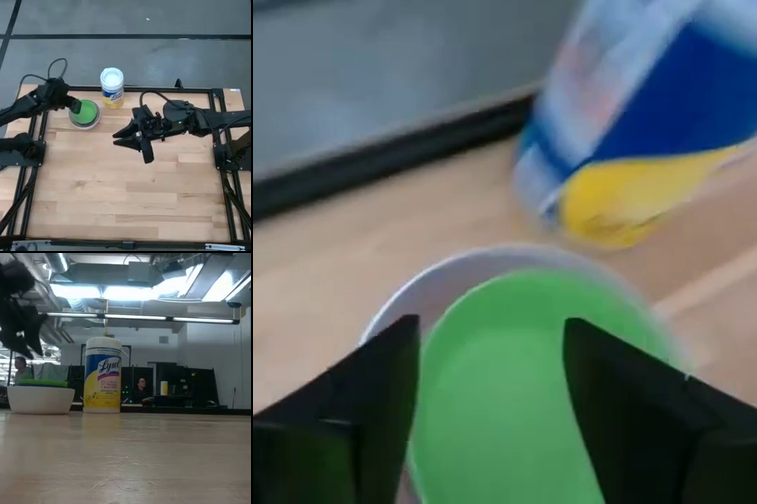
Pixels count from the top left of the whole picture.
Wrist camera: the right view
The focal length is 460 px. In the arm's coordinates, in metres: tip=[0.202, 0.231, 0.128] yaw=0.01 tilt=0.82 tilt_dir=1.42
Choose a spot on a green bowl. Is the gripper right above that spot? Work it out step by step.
Green bowl: at (536, 371)
Spot straight below the gripper: (424, 411)
Gap right in the picture ≈ 0.039 m
Gap up in the picture ≈ 0.008 m
Picture right, in the arm's axes = (cos(yaw), sin(yaw)) = (cos(0.01), sin(0.01)) = (1.000, 0.010)
Picture up, in the arm's axes = (-sin(yaw), cos(yaw)) = (-0.010, 1.000)
Move = gap right × picture right + gap up × picture up = 0.039 × (1.000, 0.010) + 0.008 × (-0.010, 1.000) = (0.039, 0.008) m
Target = tip + move = (0.202, 0.231) + (0.039, 0.008) = (0.241, 0.239) m
Length of the move = √(0.039² + 0.008²) = 0.040 m
Lined up (within 0.02 m)? 0.040 ≥ 0.02, so no
